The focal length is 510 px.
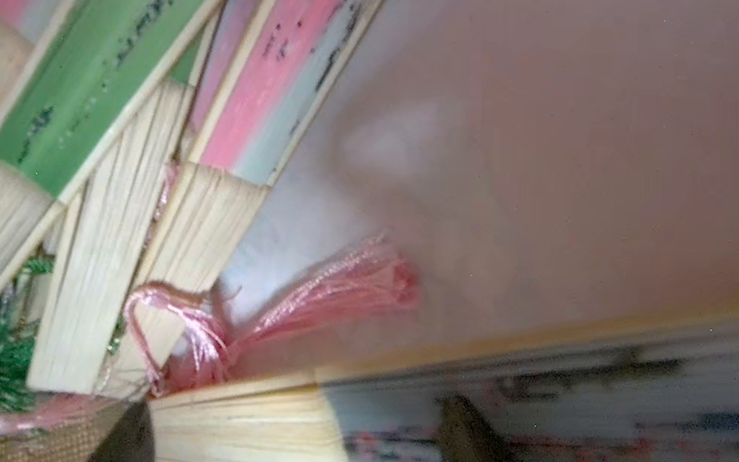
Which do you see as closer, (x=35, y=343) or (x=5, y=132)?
(x=5, y=132)

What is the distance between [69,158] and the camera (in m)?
0.12

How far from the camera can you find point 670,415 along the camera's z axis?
0.285 feet

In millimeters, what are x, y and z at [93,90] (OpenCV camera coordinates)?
(-70, -33, 116)

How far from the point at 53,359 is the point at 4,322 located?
0.061ft

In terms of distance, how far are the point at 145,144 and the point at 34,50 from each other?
0.04 m

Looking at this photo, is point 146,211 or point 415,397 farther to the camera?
point 146,211

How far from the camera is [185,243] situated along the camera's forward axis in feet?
0.49

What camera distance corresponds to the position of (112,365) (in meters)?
0.16

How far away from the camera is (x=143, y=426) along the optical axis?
9.2 cm

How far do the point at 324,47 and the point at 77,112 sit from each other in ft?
0.22

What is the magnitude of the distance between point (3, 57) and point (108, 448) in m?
0.10

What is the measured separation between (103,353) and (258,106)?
9.3 centimetres

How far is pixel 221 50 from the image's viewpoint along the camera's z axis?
12.7 cm

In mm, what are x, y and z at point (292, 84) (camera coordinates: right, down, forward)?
(-21, -37, 133)

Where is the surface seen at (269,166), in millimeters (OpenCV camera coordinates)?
(-30, -18, 145)

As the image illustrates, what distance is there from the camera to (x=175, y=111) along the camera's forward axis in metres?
0.13

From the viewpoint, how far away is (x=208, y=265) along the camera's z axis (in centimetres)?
15.7

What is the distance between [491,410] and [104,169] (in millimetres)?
106

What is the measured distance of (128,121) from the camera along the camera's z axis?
0.12 meters
